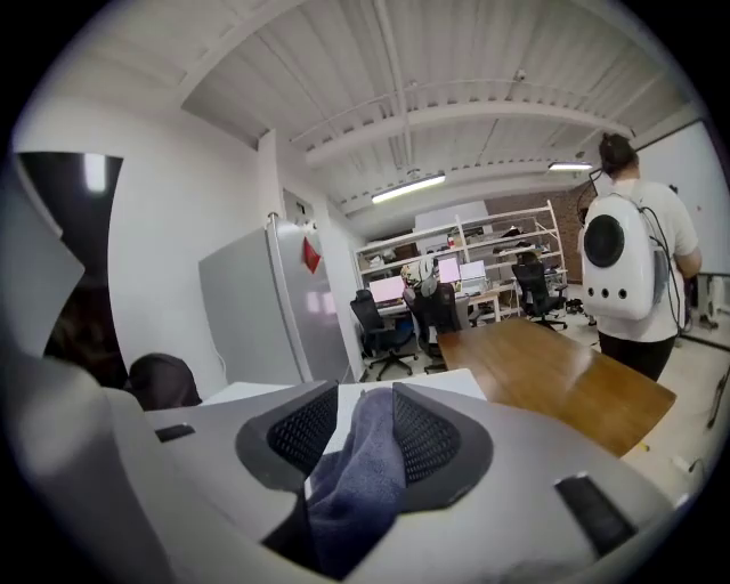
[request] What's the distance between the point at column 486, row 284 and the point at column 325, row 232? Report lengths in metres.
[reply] 2.155 metres
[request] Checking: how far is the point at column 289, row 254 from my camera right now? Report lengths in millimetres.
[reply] 673 millimetres
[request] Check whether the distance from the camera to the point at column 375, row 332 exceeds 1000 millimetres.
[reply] Yes
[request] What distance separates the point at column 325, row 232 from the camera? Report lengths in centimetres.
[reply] 190.9 centimetres
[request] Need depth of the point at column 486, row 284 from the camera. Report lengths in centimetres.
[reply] 201.9 centimetres
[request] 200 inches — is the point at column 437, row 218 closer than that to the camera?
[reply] Yes
